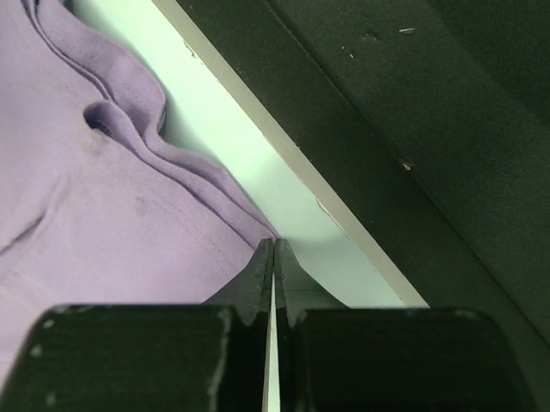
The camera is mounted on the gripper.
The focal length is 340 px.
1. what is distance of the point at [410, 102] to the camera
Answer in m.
0.106 meters
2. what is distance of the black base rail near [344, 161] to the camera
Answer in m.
0.131 meters
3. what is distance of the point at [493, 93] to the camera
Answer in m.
0.096 meters
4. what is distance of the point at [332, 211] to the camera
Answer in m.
0.135 meters
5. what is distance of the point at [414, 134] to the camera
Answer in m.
0.109 meters
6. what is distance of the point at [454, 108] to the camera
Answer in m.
0.101 meters
